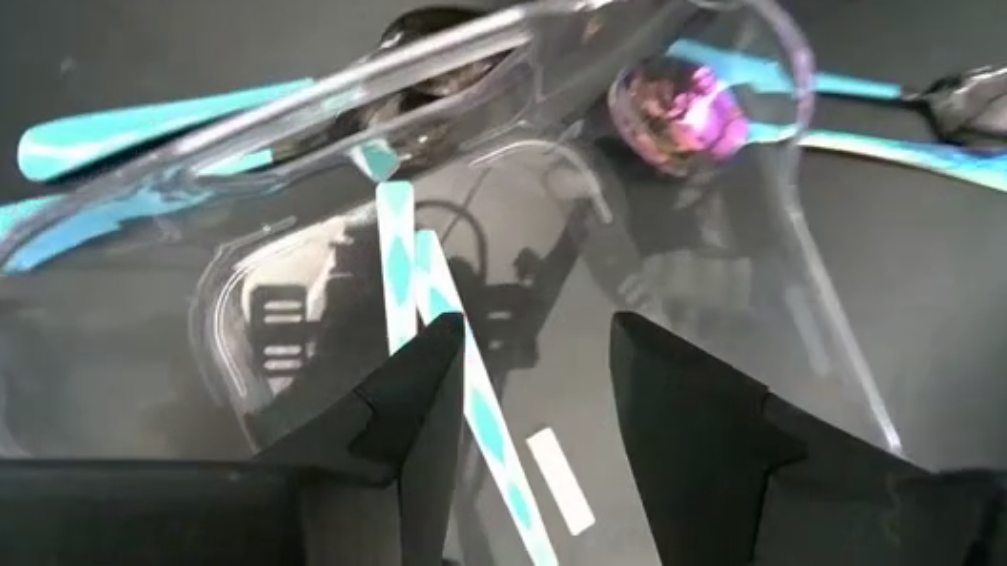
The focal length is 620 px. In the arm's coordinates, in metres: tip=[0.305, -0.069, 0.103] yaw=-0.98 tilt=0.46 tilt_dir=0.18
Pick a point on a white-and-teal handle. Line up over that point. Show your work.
White-and-teal handle: at (426, 288)
Going straight down, the gripper lands at: (449, 305)
Gap right in the picture ≈ -0.009 m
Gap up in the picture ≈ 0.006 m
Picture right, in the arm's axes = (cos(yaw), sin(yaw)) = (cos(-0.98), sin(-0.98)) = (0.557, -0.830)
Picture up, in the arm's axes = (-sin(yaw), cos(yaw)) = (0.830, 0.557)
Move = gap right × picture right + gap up × picture up = -0.009 × (0.557, -0.830) + 0.006 × (0.830, 0.557) = (0.000, 0.011) m
New position = tip + move = (0.305, -0.069) + (0.000, 0.011) = (0.305, -0.058) m
Length of the move = √(0.000² + 0.011²) = 0.011 m
Lined up to begin with (within 0.02 m)? 0.011 < 0.02, so yes
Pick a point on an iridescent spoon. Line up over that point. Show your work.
Iridescent spoon: at (674, 107)
Going straight down, the gripper lands at: (449, 305)
Gap right in the picture ≈ 0.075 m
Gap up in the picture ≈ 0.067 m
Picture right, in the arm's axes = (cos(yaw), sin(yaw)) = (cos(-0.98), sin(-0.98)) = (0.557, -0.830)
Picture up, in the arm's axes = (-sin(yaw), cos(yaw)) = (0.830, 0.557)
Move = gap right × picture right + gap up × picture up = 0.075 × (0.557, -0.830) + 0.067 × (0.830, 0.557) = (0.097, -0.025) m
New position = tip + move = (0.305, -0.069) + (0.097, -0.025) = (0.402, -0.094) m
Length of the move = √(0.097² + (-0.025)²) = 0.100 m
Lined up to begin with (within 0.02 m)? 0.100 ≥ 0.02, so no
